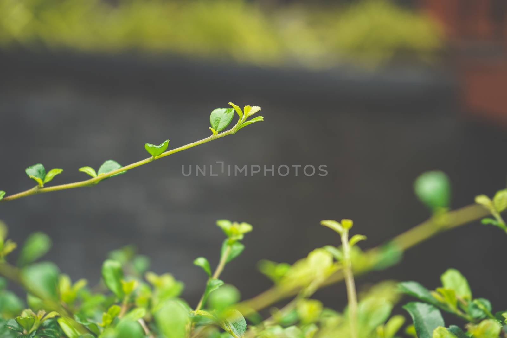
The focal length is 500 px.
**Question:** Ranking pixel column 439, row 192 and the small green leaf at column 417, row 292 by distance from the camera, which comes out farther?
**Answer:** pixel column 439, row 192

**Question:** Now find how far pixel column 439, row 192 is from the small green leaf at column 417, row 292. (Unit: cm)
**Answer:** approximately 8.1 cm

